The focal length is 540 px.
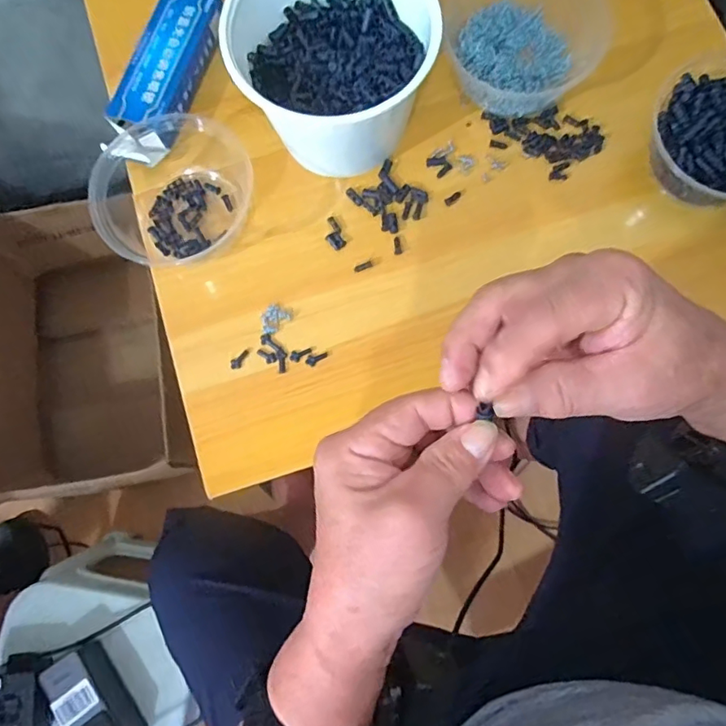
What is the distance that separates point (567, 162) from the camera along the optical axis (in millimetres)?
498

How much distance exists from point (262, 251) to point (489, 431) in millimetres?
328

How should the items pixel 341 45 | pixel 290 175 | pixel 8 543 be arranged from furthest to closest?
1. pixel 8 543
2. pixel 290 175
3. pixel 341 45

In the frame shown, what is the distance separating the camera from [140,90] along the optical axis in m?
0.503

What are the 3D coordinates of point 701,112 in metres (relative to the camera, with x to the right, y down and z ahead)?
(0.279, -0.206, 0.447)

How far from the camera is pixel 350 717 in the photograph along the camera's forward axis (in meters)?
0.236

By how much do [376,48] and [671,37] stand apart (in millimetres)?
300

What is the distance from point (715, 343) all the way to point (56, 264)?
3.287 ft

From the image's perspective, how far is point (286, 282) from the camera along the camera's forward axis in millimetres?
497

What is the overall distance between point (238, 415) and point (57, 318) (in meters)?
0.665

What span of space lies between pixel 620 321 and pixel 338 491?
13.8cm

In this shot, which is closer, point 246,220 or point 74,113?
point 246,220

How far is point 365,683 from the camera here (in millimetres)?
238

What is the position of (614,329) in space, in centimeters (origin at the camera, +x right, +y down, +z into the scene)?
(10.5, -1.4, 22.5)

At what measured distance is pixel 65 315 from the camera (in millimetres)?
971

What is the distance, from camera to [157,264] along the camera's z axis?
49.9 centimetres

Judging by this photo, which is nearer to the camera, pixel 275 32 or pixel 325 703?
pixel 325 703

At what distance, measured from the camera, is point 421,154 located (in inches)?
20.07

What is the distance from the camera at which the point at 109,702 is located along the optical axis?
0.633 meters

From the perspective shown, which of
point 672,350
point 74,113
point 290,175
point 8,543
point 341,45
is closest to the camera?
point 672,350

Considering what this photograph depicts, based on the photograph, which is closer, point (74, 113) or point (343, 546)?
point (343, 546)

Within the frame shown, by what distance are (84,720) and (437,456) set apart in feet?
2.076

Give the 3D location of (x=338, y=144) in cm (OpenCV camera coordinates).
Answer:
(-2.1, -18.9, 47.2)
